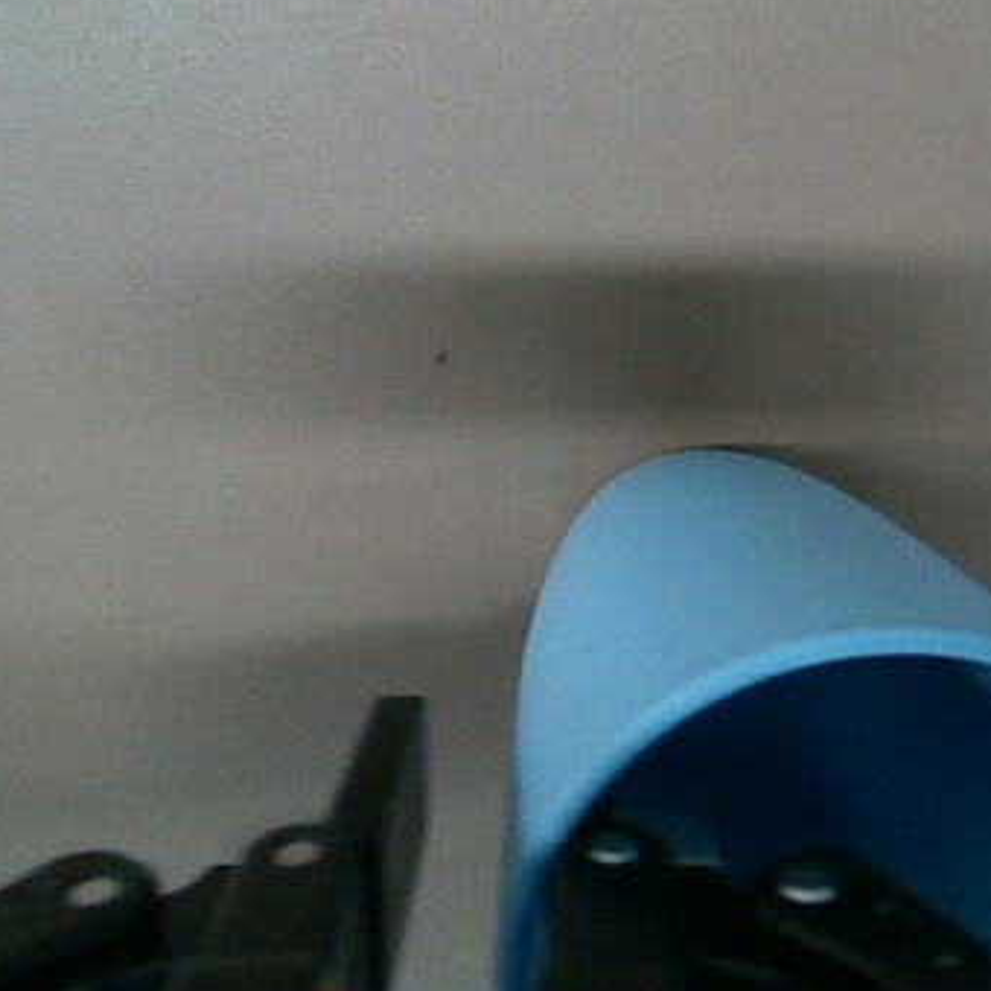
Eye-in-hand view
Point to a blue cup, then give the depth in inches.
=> column 837, row 794, 7.8 in
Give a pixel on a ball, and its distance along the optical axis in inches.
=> I can't spot any ball.
